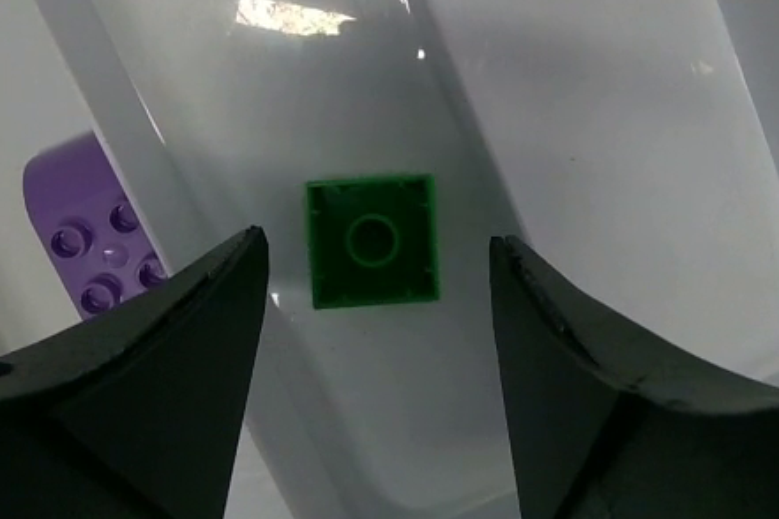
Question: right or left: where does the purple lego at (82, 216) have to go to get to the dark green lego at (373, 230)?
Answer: Right.

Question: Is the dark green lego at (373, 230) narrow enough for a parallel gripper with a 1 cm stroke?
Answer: Nope.

